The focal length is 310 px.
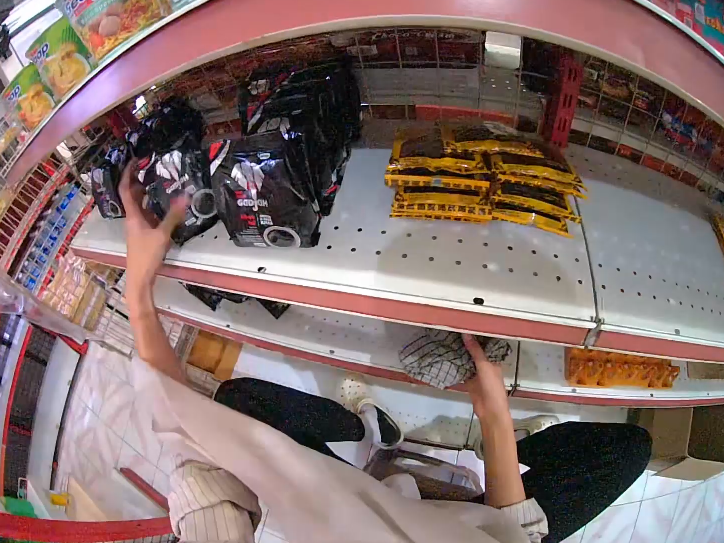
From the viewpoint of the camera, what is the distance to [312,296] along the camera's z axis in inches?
11.33

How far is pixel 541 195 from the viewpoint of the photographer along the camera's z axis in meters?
0.25

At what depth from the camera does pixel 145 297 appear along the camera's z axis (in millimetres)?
285

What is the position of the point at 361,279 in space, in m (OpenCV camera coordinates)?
(0.000, 0.007, 0.278)

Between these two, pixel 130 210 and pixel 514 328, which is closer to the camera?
pixel 514 328

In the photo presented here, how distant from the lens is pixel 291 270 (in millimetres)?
293

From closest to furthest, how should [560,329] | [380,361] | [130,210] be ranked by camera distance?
[560,329], [130,210], [380,361]

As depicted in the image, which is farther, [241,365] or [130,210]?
[241,365]

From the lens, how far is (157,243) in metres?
0.29

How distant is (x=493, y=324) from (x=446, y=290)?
52 millimetres

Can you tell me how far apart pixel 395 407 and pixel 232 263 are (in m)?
0.67

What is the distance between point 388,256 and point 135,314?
290mm

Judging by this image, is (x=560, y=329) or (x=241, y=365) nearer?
(x=560, y=329)

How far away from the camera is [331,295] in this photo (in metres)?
0.28

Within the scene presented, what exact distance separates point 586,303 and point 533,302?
0.194ft

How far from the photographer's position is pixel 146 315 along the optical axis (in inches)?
11.33

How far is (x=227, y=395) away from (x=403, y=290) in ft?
2.41

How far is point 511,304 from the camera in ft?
0.79

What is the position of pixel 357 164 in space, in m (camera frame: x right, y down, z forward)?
(-0.004, -0.133, 0.366)

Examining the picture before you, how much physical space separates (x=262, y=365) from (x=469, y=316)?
81.8 cm

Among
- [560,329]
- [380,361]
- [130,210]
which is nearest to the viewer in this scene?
[560,329]

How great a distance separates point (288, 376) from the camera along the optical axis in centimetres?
88.2

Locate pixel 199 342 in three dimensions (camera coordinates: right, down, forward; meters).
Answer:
(-0.548, 0.237, 0.912)
